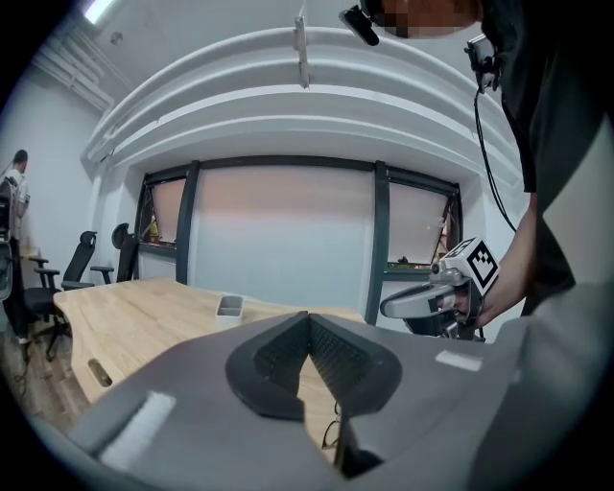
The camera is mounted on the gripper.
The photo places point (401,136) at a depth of 78 centimeters.
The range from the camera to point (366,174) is 114 centimeters.
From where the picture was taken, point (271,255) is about 115 centimeters away.
